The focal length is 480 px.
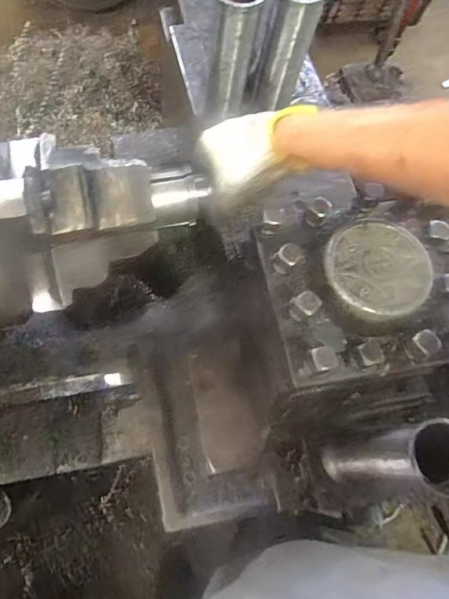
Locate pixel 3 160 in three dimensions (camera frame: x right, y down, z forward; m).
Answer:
(-0.232, -0.146, 0.462)

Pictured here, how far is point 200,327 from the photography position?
61.6 centimetres

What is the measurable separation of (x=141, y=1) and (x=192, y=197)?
1.907 meters

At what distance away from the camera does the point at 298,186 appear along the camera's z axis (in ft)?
1.980

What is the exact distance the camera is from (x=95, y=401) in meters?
0.624

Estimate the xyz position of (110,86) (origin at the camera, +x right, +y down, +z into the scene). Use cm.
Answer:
(-31.8, -59.7, 124.5)

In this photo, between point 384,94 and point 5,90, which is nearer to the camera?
point 384,94

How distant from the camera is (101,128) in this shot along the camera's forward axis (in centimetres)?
106.8

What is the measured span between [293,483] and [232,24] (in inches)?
18.73

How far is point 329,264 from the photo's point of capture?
1.262 feet

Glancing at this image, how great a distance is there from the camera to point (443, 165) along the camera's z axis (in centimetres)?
31.8

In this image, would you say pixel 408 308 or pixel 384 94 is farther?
pixel 384 94

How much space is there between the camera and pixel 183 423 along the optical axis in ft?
1.796

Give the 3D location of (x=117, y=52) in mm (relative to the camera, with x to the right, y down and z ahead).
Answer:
(-334, -775, 1387)

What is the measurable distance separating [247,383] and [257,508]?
127mm

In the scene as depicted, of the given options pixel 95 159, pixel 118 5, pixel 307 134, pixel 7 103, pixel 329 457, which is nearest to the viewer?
pixel 307 134

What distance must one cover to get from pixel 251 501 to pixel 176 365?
16.0 cm

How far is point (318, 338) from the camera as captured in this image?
404 millimetres

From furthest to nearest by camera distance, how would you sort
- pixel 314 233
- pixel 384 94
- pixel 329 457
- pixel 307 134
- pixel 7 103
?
pixel 7 103
pixel 384 94
pixel 329 457
pixel 314 233
pixel 307 134

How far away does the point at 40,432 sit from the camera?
0.610 metres

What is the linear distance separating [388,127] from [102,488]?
4.030 ft

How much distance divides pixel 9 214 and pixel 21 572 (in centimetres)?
114.1

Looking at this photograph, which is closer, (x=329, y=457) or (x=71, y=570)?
(x=329, y=457)
